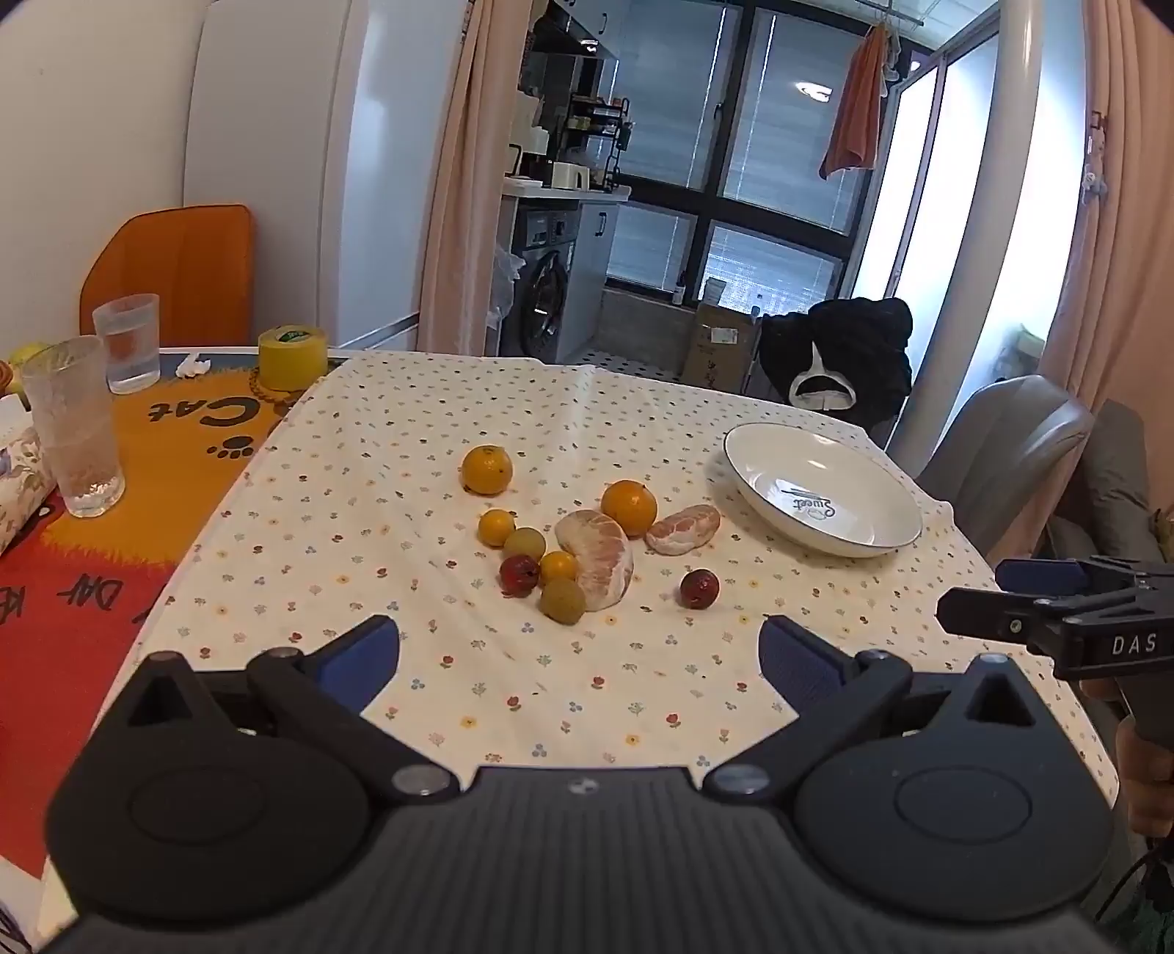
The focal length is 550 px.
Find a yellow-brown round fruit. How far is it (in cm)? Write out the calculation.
Pixel: (560, 601)
Endpoints: (543, 590), (584, 610)
Span in the image = √((584 - 543)² + (610 - 590)²) = 46 px
True span ≈ 2.7 cm
Depth = focal length × true span / span in the image = 550 × 2.7 / 46 = 32.3 cm
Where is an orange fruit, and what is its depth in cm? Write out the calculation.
Pixel: (629, 501)
Endpoints: (610, 485), (651, 525)
Span in the image = √((651 - 610)² + (525 - 485)²) = 57 px
True span ≈ 4.2 cm
Depth = focal length × true span / span in the image = 550 × 4.2 / 57 = 40.5 cm
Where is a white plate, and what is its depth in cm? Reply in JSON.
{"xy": [821, 492], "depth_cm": 51.7}
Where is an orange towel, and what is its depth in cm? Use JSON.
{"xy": [858, 117], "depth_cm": 159.5}
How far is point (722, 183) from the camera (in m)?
2.514
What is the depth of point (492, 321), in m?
1.660
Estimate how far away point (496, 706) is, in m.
0.262
